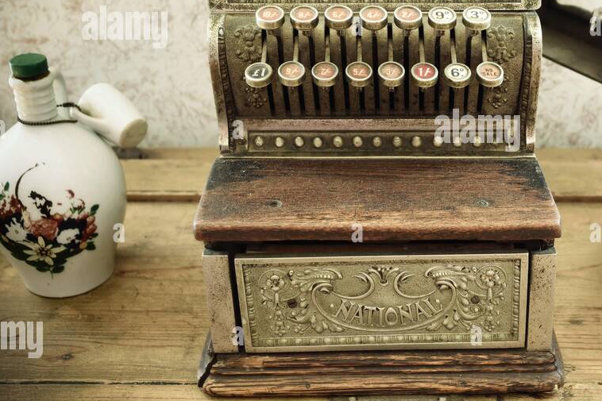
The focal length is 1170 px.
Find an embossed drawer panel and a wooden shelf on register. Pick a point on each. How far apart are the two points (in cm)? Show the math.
Embossed drawer panel: at (383, 302), depth: about 84.8 cm
Wooden shelf on register: at (377, 200), depth: about 83.8 cm
Offset across the image: about 7.3 cm
Depth offset = 84.8 - 83.8 = 1.0 cm
Distance = sqrt(offset across the image^2 + depth offset^2) = sqrt(7.3^2 + 1.0^2) = 7.4 cm
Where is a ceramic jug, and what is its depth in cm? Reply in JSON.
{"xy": [58, 182], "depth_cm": 91.2}
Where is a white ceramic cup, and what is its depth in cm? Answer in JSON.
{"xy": [111, 115], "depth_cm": 94.9}
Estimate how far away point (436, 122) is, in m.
0.885
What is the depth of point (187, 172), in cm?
114.3
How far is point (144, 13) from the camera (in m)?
1.163
